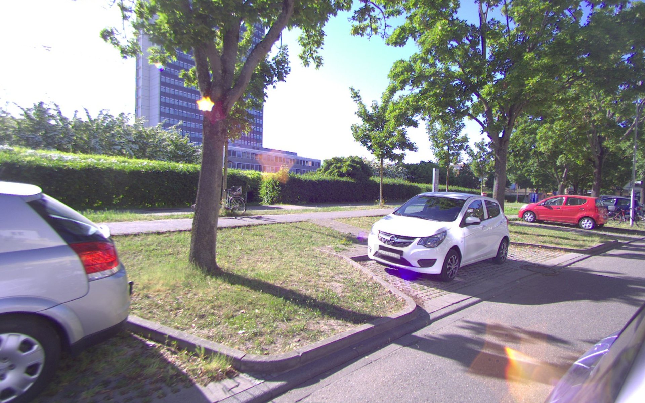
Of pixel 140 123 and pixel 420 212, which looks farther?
pixel 140 123

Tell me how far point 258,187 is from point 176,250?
1708cm

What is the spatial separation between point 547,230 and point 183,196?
14.2 meters

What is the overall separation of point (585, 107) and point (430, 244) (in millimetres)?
16608

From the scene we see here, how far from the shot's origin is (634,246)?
34.1 ft

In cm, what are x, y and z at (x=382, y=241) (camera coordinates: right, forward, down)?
(116, 604, 76)

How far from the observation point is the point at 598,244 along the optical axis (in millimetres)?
9656

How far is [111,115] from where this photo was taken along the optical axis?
25.9 meters

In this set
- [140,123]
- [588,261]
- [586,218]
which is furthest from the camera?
[140,123]

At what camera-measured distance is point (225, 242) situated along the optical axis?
723 centimetres

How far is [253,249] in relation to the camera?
22.7 ft

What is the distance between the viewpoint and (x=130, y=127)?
2621 centimetres

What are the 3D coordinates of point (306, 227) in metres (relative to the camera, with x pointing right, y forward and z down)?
(-0.35, 9.57, 0.84)

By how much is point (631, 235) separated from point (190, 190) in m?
17.5

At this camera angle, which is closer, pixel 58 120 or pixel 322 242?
pixel 322 242

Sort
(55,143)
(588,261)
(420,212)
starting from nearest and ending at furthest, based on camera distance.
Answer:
1. (420,212)
2. (588,261)
3. (55,143)

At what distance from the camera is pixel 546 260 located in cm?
766

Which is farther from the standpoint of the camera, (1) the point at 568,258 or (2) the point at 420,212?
(1) the point at 568,258

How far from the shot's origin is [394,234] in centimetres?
582

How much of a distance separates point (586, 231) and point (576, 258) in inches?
233

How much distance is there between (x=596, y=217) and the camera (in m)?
14.7

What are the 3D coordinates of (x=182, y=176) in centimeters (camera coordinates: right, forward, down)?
(-563, 1383, -85)

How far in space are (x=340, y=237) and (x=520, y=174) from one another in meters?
48.9
